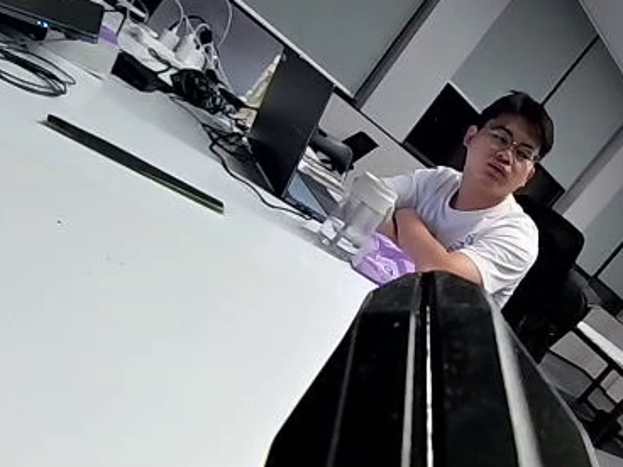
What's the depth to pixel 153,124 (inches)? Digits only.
35.8

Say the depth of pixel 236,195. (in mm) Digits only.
863

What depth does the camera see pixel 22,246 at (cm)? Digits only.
42.5

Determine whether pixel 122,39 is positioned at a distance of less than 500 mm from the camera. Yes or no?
no

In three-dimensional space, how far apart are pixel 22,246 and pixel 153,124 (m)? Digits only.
0.521

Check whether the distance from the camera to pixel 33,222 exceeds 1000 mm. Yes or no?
no

